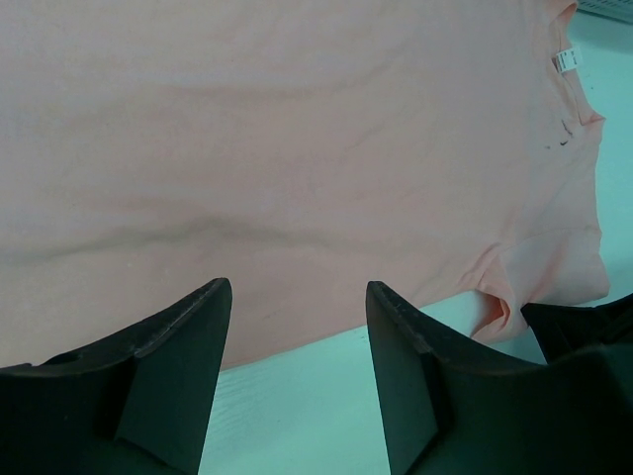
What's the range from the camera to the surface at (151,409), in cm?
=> 7.5
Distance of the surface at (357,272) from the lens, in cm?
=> 32.5
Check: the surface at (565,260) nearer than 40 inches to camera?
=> yes
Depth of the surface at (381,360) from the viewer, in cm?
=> 11.9
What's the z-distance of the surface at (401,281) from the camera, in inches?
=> 13.5
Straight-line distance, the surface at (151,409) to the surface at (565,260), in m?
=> 0.489
